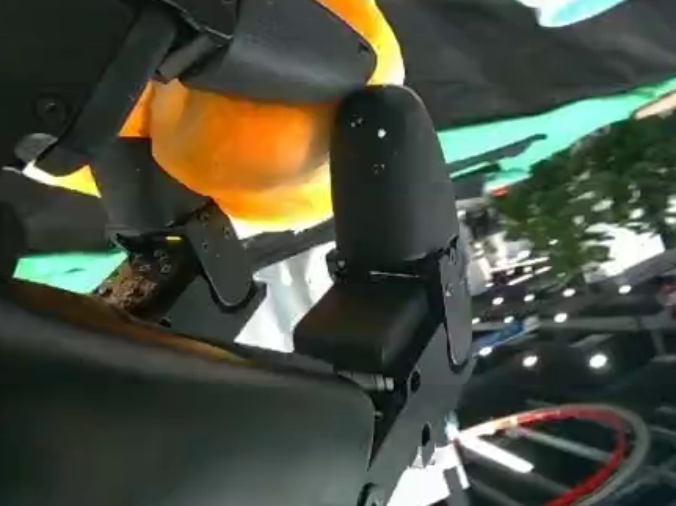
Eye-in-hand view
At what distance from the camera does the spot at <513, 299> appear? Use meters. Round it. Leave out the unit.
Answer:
5.7
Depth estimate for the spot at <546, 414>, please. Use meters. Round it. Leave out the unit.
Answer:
5.4
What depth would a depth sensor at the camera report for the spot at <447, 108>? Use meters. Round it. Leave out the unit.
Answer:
0.8
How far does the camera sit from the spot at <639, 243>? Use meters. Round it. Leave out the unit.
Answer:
4.2
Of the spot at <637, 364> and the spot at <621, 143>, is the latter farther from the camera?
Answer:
No
